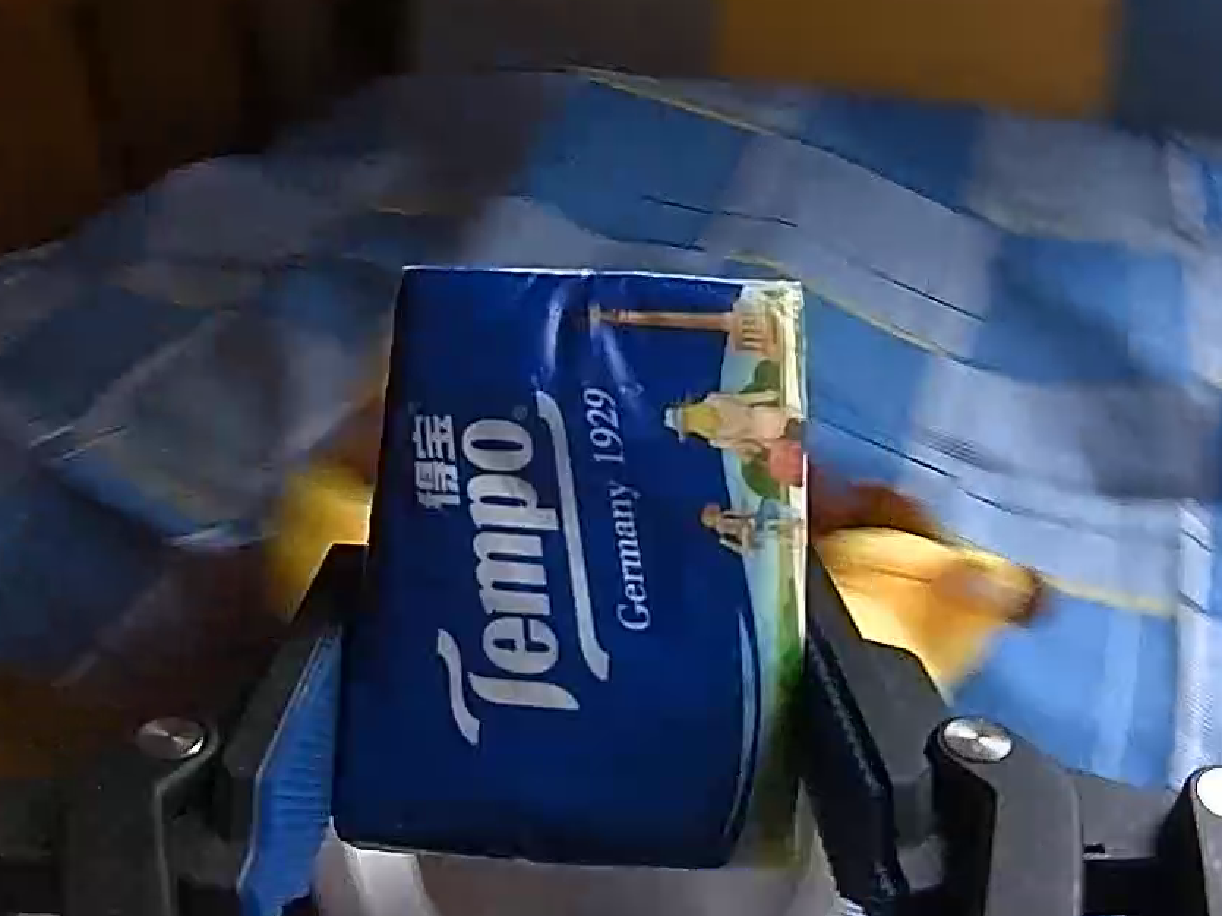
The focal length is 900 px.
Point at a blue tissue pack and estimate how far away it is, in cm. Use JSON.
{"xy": [577, 619], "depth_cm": 9.6}
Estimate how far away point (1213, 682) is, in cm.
32.9
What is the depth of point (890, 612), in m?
0.295
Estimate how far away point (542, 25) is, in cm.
92.3
